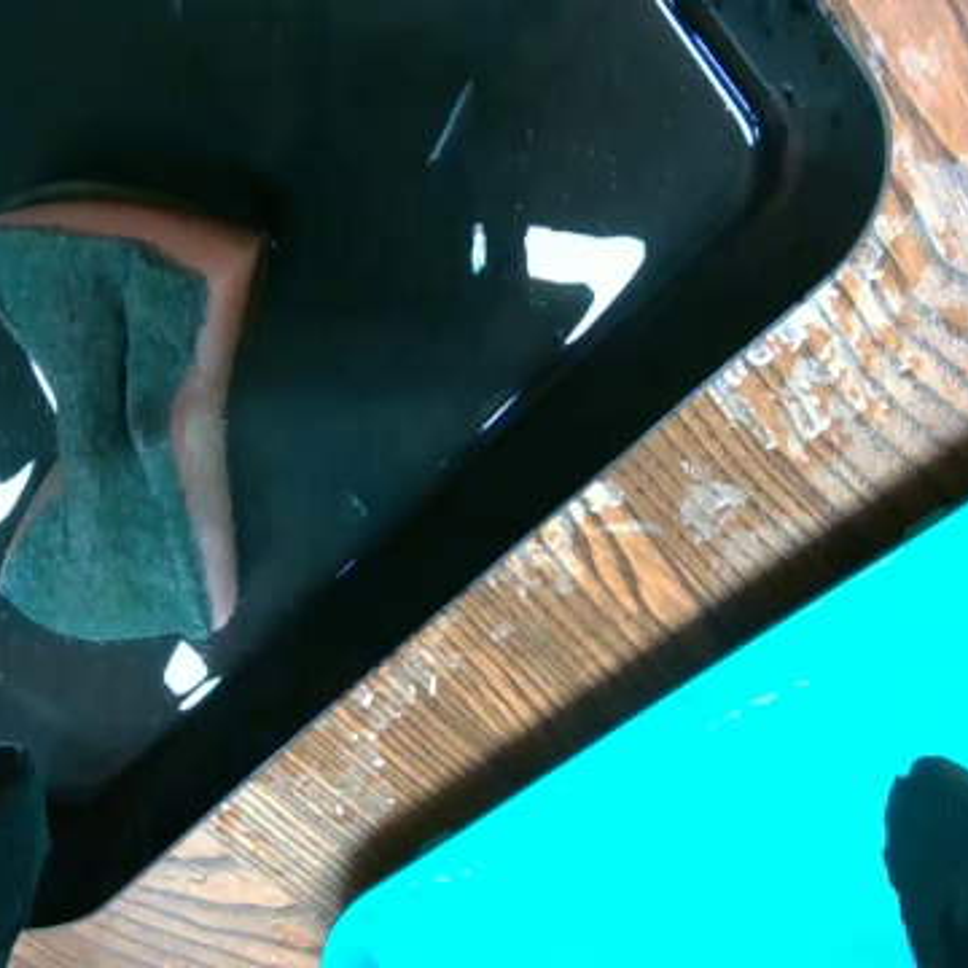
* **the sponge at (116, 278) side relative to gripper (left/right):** Left.
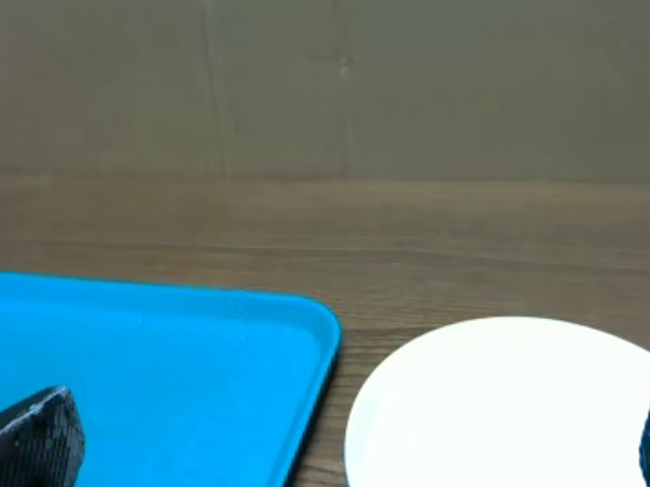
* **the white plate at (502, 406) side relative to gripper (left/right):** Right.
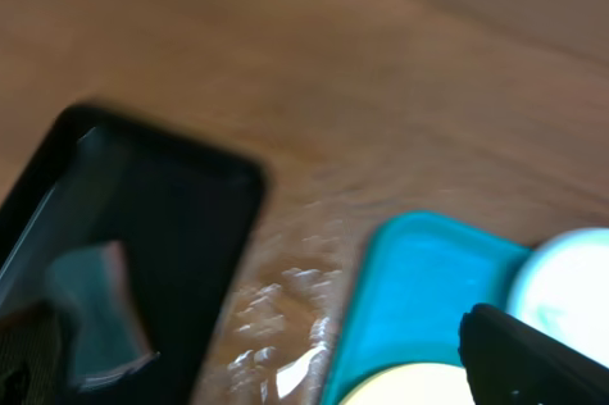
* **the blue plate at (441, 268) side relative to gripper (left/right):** Right.
